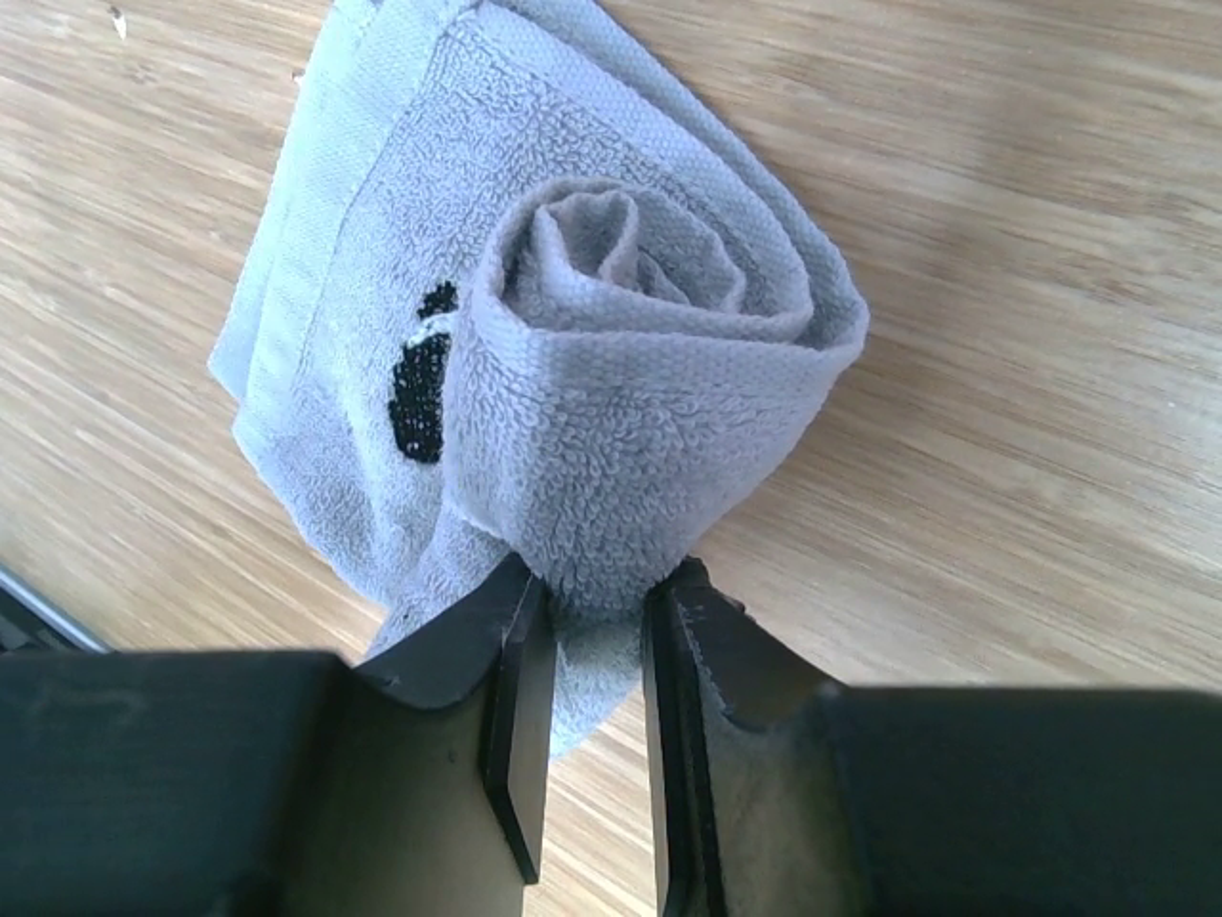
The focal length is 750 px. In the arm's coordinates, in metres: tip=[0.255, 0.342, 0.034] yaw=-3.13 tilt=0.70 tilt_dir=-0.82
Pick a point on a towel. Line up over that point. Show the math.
Towel: pixel (537, 323)
Going straight down, the gripper lands at: (648, 508)
Gap right in the image ≈ 0.002 m
Gap up in the image ≈ 0.048 m
Image right, in the arm's axes = (cos(yaw), sin(yaw)) = (cos(-3.13), sin(-3.13)) = (-1.000, -0.012)
Image up, in the arm's axes = (-sin(yaw), cos(yaw)) = (0.012, -1.000)
Move = gap right * image right + gap up * image up = 0.002 * (-1.000, -0.012) + 0.048 * (0.012, -1.000) = (-0.001, -0.048) m
Target = tip + move = (0.255, 0.342) + (-0.001, -0.048) = (0.254, 0.294) m
Distance to move = sqrt((-0.001)^2 + (-0.048)^2) = 0.048 m
Lined up already (within 0.02 m)? 0.048 >= 0.02, so no
